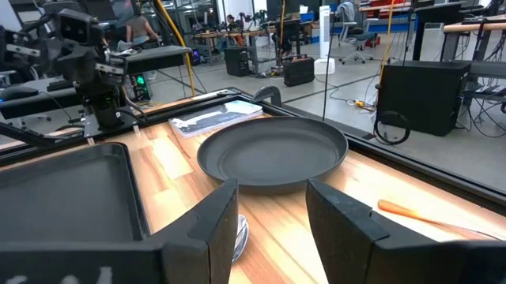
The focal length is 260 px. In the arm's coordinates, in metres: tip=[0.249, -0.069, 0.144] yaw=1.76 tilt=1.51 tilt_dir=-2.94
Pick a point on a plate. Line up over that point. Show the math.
Plate: pixel (272, 158)
Where the gripper would land: below the image
Gap right in the image: about 0.009 m
Gap up in the image: about 0.315 m
Image right, in the arm's axes = (cos(yaw), sin(yaw)) = (cos(1.76), sin(1.76)) = (-0.188, 0.982)
Image up, in the arm's axes = (-sin(yaw), cos(yaw)) = (-0.982, -0.188)
Move = gap right * image right + gap up * image up = 0.009 * (-0.188, 0.982) + 0.315 * (-0.982, -0.188) = (-0.311, -0.050) m
Goal = tip + move = (0.249, -0.069) + (-0.311, -0.050) = (-0.062, -0.119) m
Distance to move = sqrt((-0.311)^2 + (-0.050)^2) = 0.315 m
Lined up to begin with (within 0.02 m)? 0.315 >= 0.02, so no
